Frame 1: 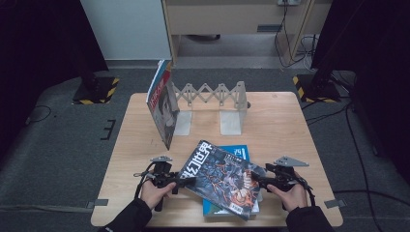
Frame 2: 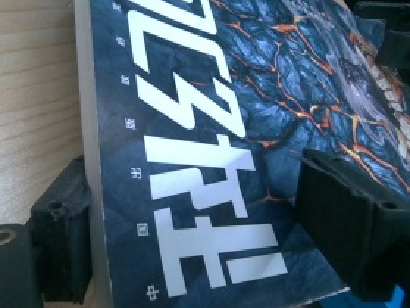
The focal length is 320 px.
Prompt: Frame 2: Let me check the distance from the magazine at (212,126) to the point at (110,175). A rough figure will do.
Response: 4 centimetres

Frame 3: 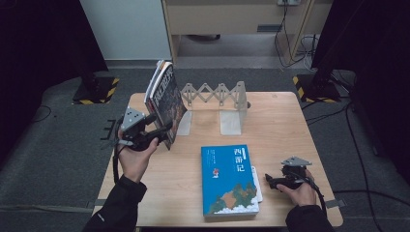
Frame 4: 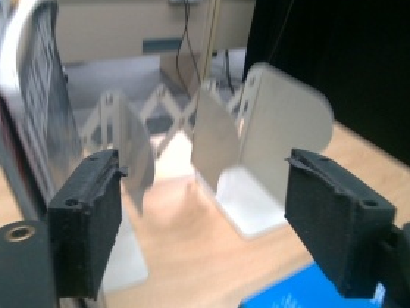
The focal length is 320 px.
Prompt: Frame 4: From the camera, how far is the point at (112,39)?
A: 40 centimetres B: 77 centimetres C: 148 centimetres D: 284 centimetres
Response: C

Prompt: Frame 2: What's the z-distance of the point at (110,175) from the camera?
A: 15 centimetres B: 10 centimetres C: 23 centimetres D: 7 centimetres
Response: D

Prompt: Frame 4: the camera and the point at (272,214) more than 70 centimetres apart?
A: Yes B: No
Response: B

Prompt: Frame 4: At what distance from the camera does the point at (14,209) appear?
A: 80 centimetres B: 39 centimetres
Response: B

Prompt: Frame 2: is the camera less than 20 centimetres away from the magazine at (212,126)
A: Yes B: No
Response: A

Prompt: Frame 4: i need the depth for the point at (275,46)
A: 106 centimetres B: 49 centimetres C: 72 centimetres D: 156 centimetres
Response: D

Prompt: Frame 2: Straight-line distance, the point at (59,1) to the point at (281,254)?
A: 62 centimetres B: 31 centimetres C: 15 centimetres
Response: C

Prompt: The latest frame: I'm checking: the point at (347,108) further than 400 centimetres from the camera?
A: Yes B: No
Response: B

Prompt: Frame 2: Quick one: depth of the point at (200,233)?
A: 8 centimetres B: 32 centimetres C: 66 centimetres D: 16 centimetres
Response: A

